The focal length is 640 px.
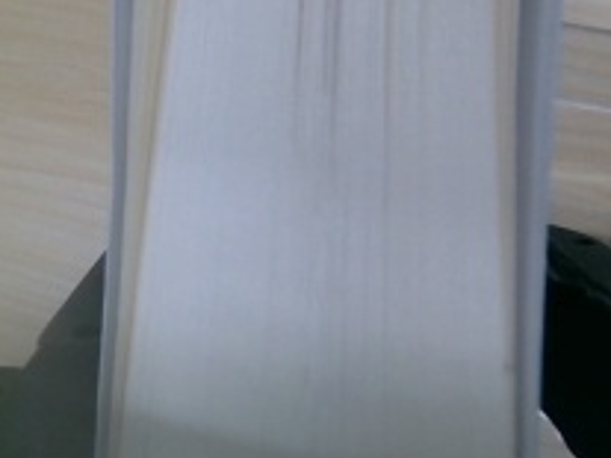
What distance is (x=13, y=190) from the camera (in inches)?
13.40

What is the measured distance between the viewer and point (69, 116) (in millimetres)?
355

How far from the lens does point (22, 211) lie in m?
0.34

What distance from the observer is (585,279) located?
3.36 inches

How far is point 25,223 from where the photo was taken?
0.33 meters

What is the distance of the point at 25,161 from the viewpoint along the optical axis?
1.137 ft

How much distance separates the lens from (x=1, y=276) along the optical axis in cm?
32.3

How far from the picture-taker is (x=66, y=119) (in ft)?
1.16

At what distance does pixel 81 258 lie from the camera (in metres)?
0.32
